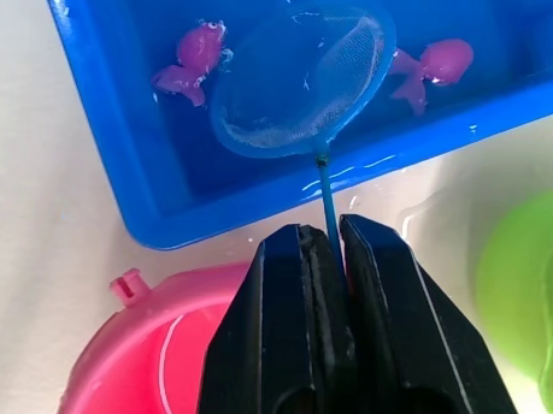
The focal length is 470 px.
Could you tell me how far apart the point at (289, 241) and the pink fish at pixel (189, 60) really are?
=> Roughly 0.133m.
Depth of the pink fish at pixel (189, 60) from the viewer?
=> Roughly 0.191m.
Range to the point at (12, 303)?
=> Roughly 0.207m.
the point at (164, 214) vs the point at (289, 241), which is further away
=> The point at (164, 214).
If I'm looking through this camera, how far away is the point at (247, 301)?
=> Roughly 0.069m.
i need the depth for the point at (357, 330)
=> Roughly 0.070m.
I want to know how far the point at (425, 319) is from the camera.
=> Roughly 0.063m.
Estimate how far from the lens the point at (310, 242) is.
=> Roughly 0.082m.
